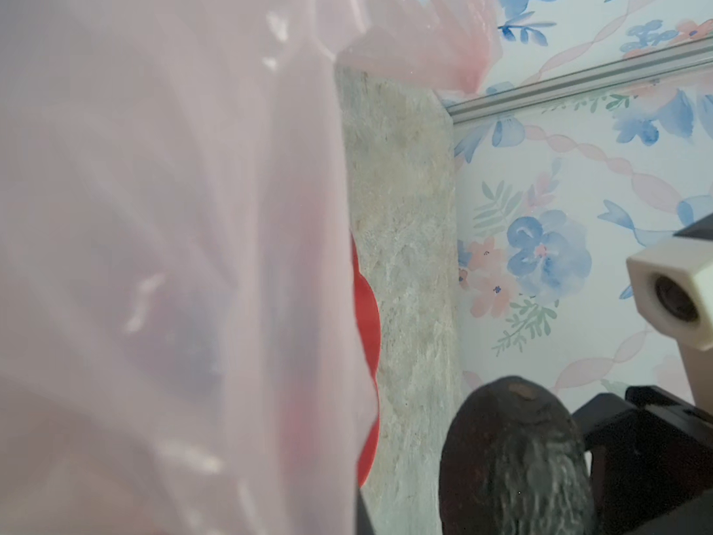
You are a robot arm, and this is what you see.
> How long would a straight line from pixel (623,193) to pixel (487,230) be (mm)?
229 millimetres
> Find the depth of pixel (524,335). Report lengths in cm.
81.0 centimetres
